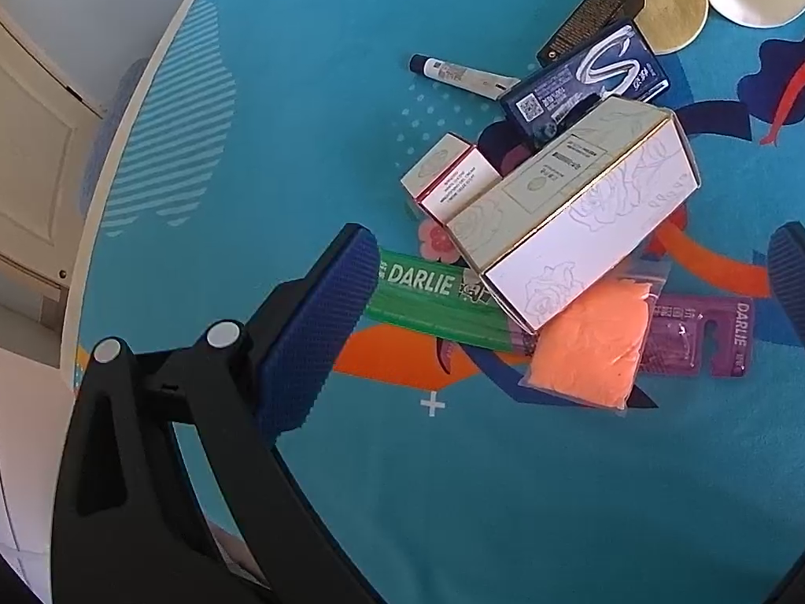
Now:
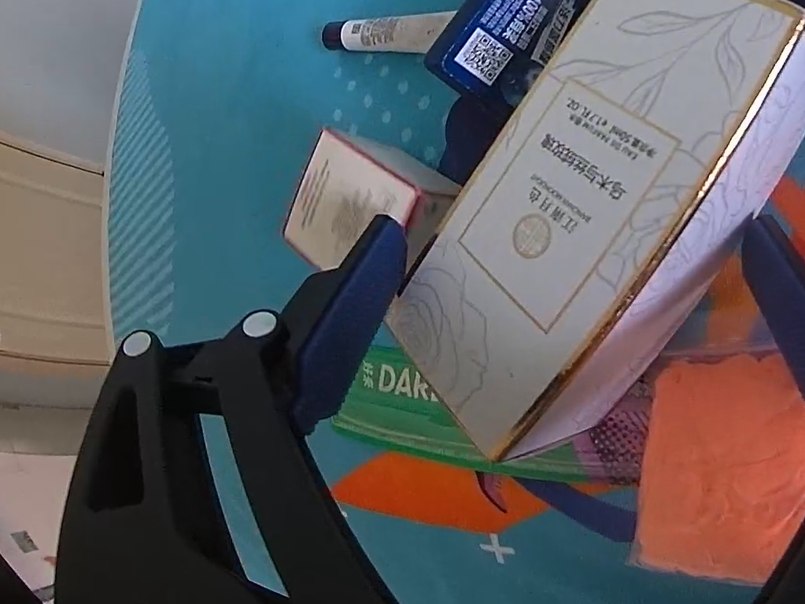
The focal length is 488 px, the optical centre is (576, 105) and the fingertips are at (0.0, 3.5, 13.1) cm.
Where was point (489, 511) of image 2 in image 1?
[437, 372]
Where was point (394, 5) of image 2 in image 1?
[464, 59]
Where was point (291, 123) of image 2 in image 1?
[366, 110]
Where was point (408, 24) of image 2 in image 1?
[473, 74]
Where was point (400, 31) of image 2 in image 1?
[466, 76]
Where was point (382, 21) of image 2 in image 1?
[455, 66]
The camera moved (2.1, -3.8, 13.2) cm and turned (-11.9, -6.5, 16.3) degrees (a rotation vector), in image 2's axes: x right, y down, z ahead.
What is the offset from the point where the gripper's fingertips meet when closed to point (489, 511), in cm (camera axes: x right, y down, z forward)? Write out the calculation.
Same point in image 1: (437, 372)
Lens distortion: too large to triangulate
Estimated depth: about 12.6 cm
Right of the camera: about -3.1 cm
Down from the camera: about 14.4 cm
From the fingertips = (right, down, depth) - fingertips = (-3.1, 14.4, 12.6) - (0.0, 3.5, 13.1) = (-3.1, 10.9, -0.5) cm
Is that point where the fingertips would close? no
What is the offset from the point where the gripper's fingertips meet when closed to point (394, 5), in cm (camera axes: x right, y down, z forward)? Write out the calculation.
Same point in image 1: (464, 59)
Lens distortion: too large to triangulate
Estimated depth: about 19.9 cm
Right of the camera: about -7.9 cm
Down from the camera: about -4.3 cm
From the fingertips = (right, down, depth) - fingertips = (-7.9, -4.3, 19.9) - (0.0, 3.5, 13.1) = (-7.9, -7.8, 6.8) cm
Is that point where the fingertips would close? no
